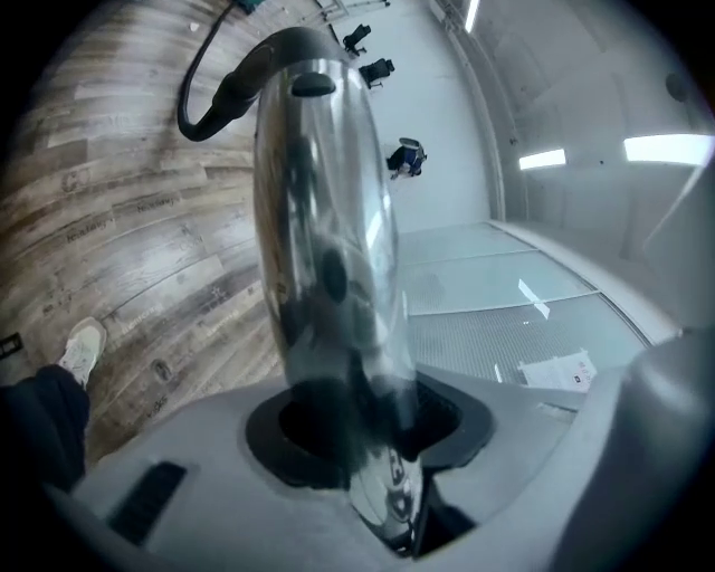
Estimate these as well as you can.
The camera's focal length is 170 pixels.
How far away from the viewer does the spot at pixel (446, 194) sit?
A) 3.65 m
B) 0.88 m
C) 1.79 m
A
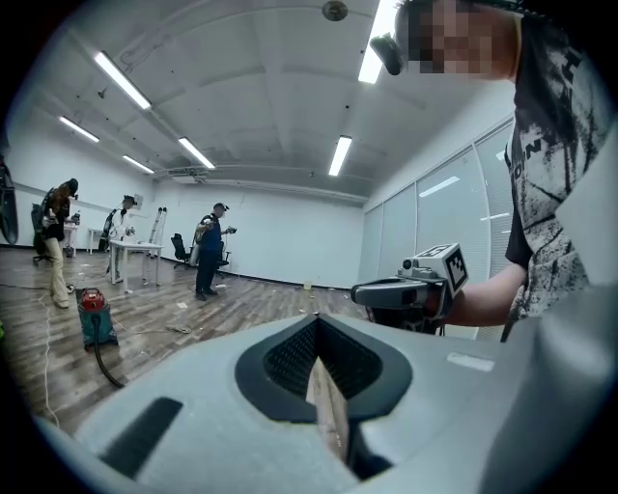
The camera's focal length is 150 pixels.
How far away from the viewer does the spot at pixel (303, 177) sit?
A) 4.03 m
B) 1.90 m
A
